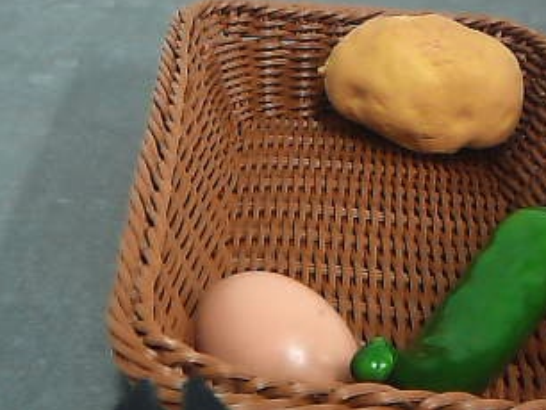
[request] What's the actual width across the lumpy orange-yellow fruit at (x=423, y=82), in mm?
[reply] 65 millimetres
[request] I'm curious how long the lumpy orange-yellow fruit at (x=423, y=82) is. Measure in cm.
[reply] 9.2 centimetres
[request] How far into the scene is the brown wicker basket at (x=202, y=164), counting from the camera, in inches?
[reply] 13.2 inches
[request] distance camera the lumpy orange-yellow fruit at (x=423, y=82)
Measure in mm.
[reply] 372 millimetres
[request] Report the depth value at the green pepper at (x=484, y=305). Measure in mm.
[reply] 268 millimetres
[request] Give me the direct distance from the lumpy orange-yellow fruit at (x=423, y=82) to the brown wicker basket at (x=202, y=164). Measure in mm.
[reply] 116 millimetres
